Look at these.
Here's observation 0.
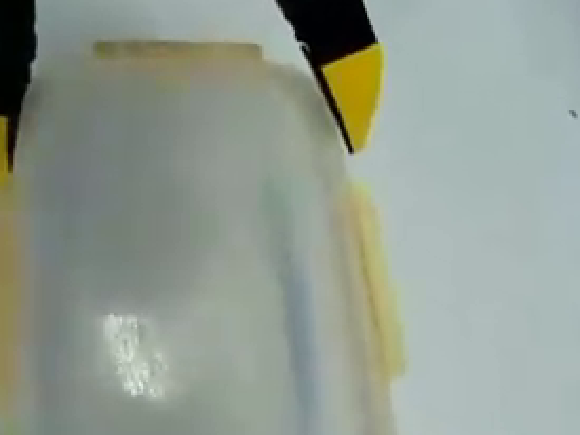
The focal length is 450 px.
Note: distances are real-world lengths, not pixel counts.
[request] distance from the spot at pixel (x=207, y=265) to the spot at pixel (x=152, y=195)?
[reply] about 0.034 metres
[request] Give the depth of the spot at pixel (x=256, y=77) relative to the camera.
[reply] about 0.193 metres
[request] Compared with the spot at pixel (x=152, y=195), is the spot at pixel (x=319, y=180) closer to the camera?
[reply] nope
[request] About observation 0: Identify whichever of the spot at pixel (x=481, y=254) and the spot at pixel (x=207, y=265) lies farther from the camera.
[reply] the spot at pixel (x=481, y=254)
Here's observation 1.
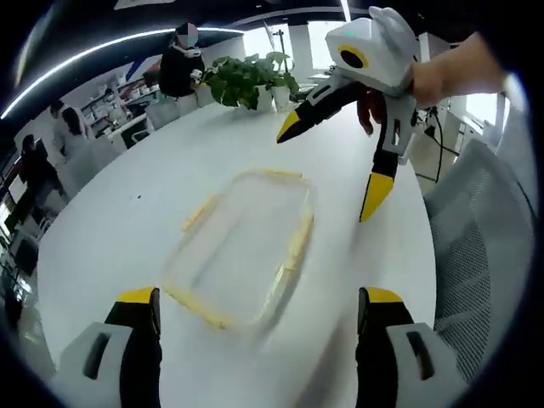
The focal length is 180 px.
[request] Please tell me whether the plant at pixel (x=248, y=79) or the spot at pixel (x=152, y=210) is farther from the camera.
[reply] the plant at pixel (x=248, y=79)
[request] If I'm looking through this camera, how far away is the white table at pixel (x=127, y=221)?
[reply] about 0.310 metres
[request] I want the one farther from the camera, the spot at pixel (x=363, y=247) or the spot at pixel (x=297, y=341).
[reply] the spot at pixel (x=363, y=247)
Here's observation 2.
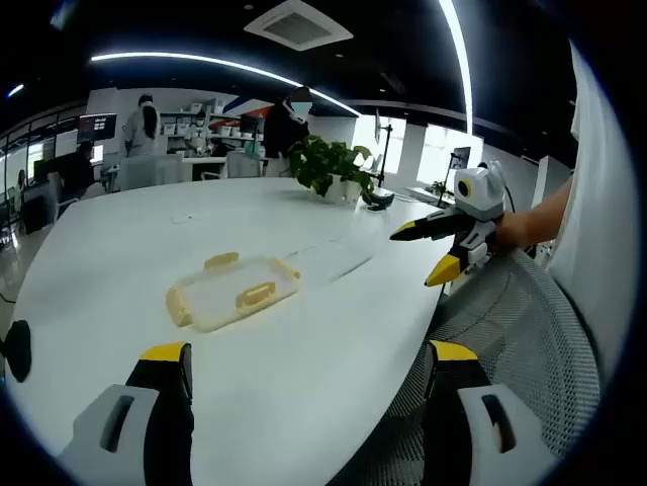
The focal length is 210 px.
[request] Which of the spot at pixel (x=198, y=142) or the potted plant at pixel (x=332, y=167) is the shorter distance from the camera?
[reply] the potted plant at pixel (x=332, y=167)
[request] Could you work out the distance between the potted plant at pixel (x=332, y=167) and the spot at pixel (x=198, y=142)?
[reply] about 3.839 metres
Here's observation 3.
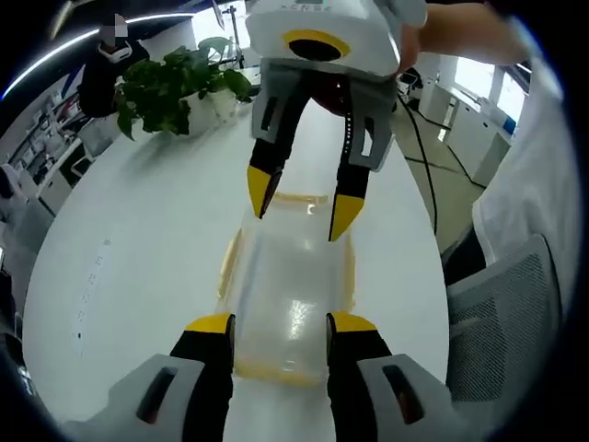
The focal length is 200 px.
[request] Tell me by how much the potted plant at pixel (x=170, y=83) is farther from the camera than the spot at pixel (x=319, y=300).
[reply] about 0.083 metres
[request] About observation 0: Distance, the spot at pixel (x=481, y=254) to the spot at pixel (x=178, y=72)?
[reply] about 0.193 metres
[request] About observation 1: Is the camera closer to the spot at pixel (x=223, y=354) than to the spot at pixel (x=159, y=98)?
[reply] yep
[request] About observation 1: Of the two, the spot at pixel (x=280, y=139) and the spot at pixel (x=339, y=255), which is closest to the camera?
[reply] the spot at pixel (x=339, y=255)
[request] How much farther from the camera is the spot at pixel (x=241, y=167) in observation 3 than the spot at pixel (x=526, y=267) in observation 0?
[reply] 0.111 metres
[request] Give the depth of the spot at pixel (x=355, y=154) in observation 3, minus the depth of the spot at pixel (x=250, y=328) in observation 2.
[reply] -0.118 metres
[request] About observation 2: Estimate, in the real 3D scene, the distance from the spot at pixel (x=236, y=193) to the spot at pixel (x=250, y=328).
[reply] about 0.731 metres
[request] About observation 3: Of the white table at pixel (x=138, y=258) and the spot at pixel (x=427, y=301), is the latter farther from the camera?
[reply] nope
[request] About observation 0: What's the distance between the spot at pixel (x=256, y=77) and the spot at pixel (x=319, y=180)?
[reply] about 0.054 metres
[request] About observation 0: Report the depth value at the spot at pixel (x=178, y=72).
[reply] about 0.182 metres
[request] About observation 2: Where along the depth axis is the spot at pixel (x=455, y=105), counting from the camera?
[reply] about 3.354 metres
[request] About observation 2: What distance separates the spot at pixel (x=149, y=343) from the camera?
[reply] about 0.166 metres
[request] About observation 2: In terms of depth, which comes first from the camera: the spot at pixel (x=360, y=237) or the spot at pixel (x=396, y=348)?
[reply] the spot at pixel (x=396, y=348)
